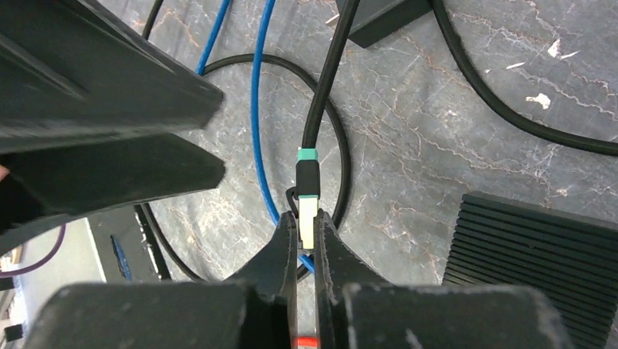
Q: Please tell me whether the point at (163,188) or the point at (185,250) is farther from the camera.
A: point at (185,250)
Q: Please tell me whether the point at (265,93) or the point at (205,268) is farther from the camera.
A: point at (205,268)
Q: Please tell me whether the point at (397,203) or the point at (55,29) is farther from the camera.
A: point at (397,203)
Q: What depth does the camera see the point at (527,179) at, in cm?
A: 17.3
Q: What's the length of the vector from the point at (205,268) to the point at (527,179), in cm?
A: 27.9
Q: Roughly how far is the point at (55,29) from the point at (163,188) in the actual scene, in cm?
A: 7.3
